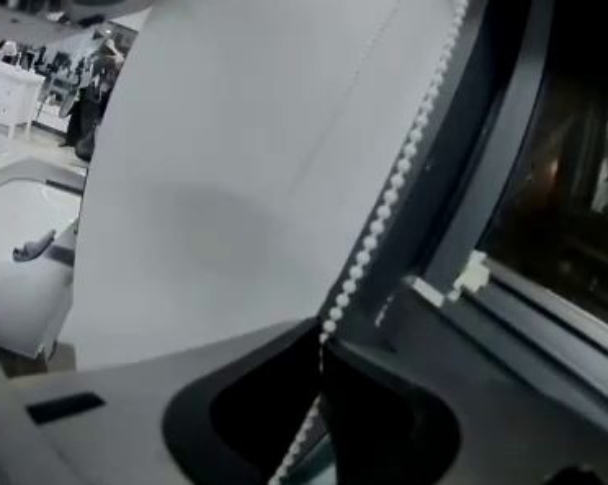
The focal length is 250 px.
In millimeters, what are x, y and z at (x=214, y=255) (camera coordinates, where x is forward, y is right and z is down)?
(188, -69, 11)

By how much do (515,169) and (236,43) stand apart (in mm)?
234

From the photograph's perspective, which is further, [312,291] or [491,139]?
[312,291]

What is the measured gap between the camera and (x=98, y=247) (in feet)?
0.49

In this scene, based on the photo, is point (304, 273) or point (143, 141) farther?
point (304, 273)

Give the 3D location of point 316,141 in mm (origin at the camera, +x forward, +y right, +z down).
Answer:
(175, 9, -77)

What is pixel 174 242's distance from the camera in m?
0.17

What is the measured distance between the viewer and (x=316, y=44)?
13.8 cm

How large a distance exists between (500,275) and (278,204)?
0.18m

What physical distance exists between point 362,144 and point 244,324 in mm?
198

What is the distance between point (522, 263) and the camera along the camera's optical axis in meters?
0.15

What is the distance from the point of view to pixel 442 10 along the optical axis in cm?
15.1

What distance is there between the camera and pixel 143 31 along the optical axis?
0.322ft

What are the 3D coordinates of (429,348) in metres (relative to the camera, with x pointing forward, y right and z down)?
(0.200, 0.109, 0.098)

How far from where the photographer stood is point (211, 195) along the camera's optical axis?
165 mm

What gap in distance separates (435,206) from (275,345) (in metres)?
0.20

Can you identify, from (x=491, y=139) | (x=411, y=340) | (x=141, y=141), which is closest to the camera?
(x=141, y=141)

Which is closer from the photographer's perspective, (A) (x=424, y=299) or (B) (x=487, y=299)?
(B) (x=487, y=299)

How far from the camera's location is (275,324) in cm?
24.9

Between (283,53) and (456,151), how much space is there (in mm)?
176

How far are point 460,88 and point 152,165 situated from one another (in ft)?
0.83

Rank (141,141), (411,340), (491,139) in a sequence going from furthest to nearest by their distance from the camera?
(411,340)
(491,139)
(141,141)

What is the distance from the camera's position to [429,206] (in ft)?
0.69
